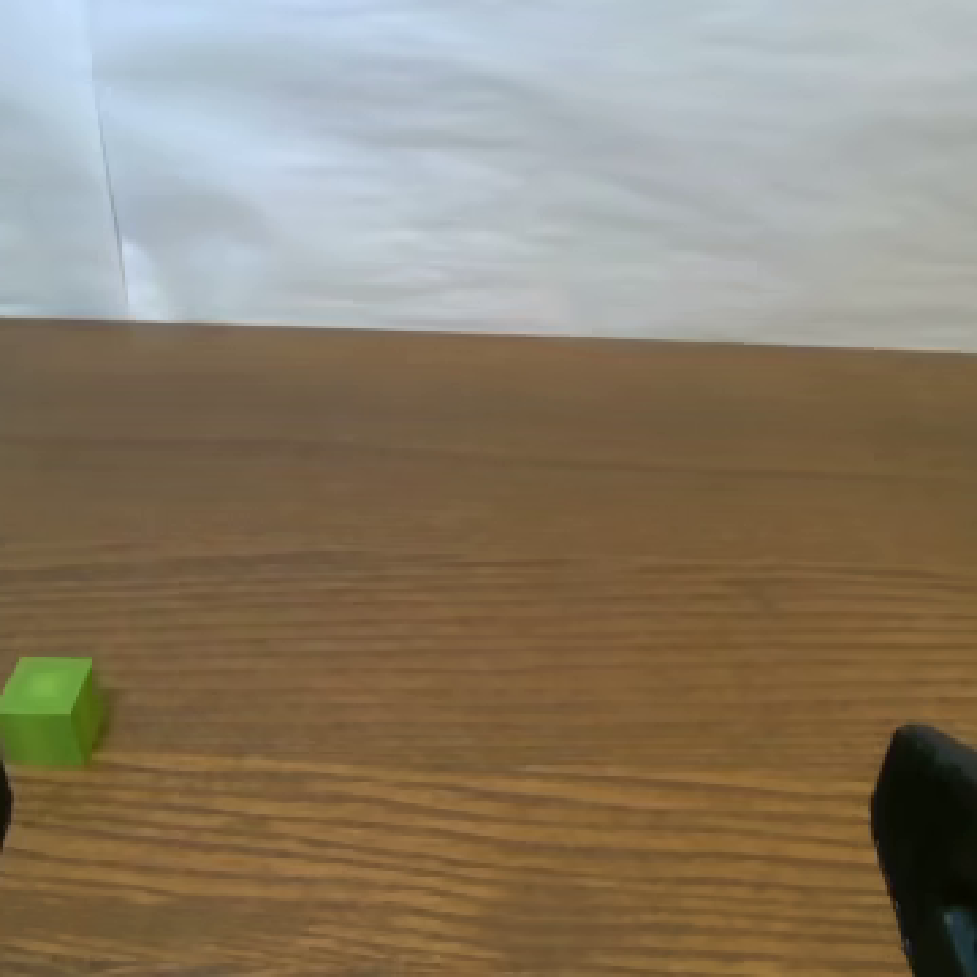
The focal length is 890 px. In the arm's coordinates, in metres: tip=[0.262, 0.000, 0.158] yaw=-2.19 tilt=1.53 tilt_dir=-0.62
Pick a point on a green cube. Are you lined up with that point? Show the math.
Green cube: at (50, 701)
Going straight down, the gripper lands: below the picture
Offset right in the picture ≈ -0.130 m
Offset up in the picture ≈ 0.149 m
Picture right, in the arm's axes = (cos(yaw), sin(yaw)) = (cos(-2.19), sin(-2.19)) = (-0.580, -0.814)
Picture up, in the arm's axes = (-sin(yaw), cos(yaw)) = (0.814, -0.580)
Move = offset right × picture right + offset up × picture up = -0.130 × (-0.580, -0.814) + 0.149 × (0.814, -0.580) = (0.197, 0.019) m
Target = tip + move = (0.262, 0.000) + (0.197, 0.019) = (0.459, 0.019) m
Length of the move = √(0.197² + 0.019²) = 0.198 m
Lined up (within 0.02 m)? 0.198 ≥ 0.02, so no
